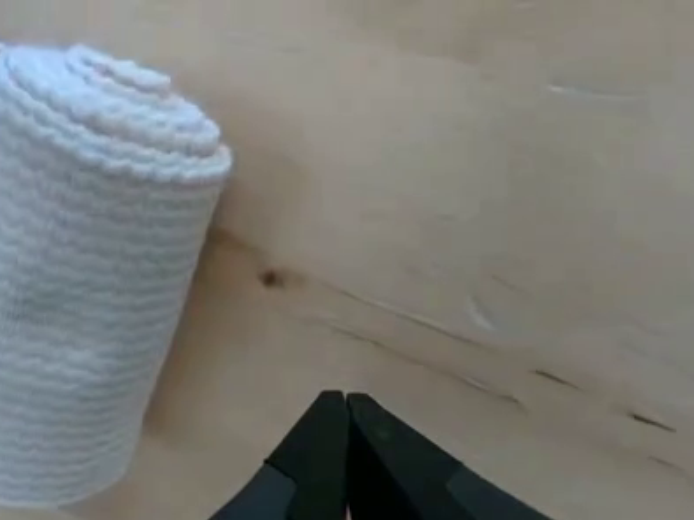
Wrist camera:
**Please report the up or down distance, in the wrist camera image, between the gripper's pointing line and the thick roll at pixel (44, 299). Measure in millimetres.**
22 up

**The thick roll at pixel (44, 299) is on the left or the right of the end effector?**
left

